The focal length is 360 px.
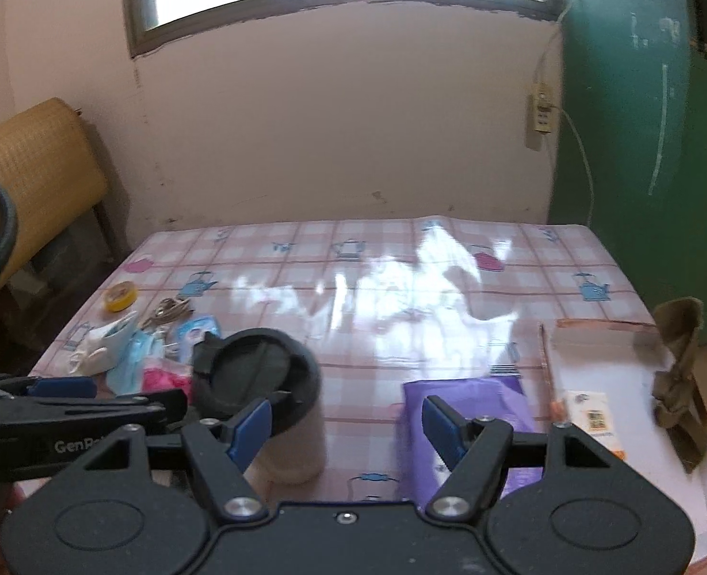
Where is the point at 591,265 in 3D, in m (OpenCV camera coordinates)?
(0.386, -0.045, 0.483)

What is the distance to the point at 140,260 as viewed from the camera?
59.2cm

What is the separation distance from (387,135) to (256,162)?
0.457 meters

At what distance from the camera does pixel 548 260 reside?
0.500 metres

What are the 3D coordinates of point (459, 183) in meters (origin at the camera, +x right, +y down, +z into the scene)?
(0.368, -0.368, 1.169)

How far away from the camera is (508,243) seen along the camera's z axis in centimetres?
54.3

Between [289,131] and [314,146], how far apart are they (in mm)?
101

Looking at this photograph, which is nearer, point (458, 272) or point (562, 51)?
point (458, 272)

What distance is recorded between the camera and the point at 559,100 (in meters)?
0.937

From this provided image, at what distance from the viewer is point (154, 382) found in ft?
0.992

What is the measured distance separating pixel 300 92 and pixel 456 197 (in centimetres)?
64.3

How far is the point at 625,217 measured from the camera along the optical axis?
0.678 meters

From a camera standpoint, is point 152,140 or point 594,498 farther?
point 152,140

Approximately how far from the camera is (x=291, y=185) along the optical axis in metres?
1.211

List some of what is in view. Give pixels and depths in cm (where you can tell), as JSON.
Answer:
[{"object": "olive-brown cloth", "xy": [679, 364]}, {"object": "shallow cardboard box", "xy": [598, 360], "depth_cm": 33.1}]

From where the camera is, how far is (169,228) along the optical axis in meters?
1.327

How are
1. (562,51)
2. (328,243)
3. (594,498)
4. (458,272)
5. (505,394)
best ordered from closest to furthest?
(594,498) → (505,394) → (458,272) → (328,243) → (562,51)

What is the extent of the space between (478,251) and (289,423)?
0.428 m
